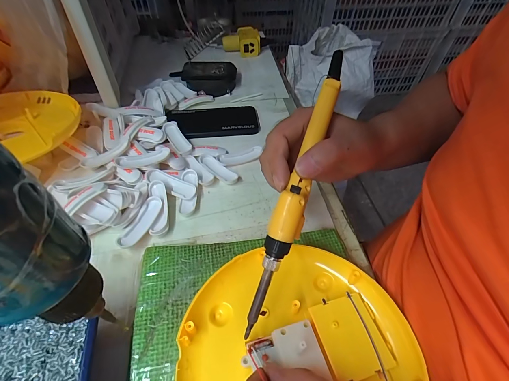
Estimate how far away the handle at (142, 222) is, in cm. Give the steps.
Opposite edges: (160, 198), (122, 248)
Physical size ≈ 7.3 cm
Apparent size = sqrt((160 - 122)^2 + (248 - 198)^2) = 63 px
Focal length ≈ 270 px
Distance = focal length * physical size / apparent size = 270 * 7.3 / 63 = 31.3 cm
